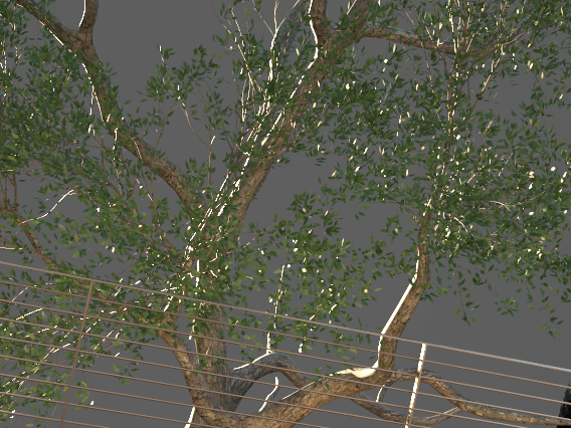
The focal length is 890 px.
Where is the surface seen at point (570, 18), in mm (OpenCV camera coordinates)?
(2670, -1828, 8214)

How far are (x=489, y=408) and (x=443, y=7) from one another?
6014 millimetres

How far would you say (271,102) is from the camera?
702 cm

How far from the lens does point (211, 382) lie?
1223cm

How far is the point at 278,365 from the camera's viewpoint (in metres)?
13.5

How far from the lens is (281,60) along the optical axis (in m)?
13.9

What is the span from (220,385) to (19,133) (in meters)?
5.65

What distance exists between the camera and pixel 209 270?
766 cm

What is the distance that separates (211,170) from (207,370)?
15.1 ft

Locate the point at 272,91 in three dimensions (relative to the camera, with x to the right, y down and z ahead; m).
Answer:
(-0.09, -0.97, 7.12)

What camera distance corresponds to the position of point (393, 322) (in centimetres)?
968

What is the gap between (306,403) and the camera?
10967 millimetres

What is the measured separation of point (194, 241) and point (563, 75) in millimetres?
3681

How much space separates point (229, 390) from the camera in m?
12.4

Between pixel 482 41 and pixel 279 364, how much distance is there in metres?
7.34

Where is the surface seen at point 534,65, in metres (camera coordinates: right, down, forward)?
(2.11, -1.25, 7.43)

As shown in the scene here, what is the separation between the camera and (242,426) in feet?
36.4
